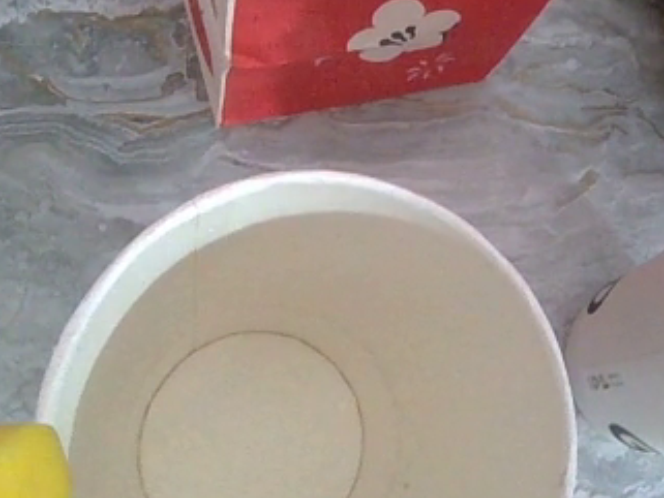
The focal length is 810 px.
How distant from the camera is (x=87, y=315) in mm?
132

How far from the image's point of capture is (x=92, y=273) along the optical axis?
0.908 ft

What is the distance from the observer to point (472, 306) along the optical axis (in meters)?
0.162

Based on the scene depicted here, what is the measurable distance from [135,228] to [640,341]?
16.6cm

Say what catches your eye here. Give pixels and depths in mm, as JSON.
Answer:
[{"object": "lidless white cup", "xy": [315, 414], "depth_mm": 241}]

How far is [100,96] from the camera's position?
290mm

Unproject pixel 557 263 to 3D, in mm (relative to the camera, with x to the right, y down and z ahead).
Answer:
(87, 6, 309)

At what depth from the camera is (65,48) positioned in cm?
29.1

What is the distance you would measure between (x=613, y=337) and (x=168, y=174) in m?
0.159

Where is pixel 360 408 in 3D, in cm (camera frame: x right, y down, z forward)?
(0.9, 4.5, 24.0)

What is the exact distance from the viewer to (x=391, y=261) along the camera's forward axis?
17.0 centimetres

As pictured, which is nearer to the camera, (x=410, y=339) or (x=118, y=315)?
(x=118, y=315)

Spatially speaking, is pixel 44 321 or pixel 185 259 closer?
pixel 185 259

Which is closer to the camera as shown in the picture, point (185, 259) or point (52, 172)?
point (185, 259)

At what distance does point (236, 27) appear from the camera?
0.223m

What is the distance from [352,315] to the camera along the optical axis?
0.683 ft

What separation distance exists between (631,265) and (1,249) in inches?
8.91

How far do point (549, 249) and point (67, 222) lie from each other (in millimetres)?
172
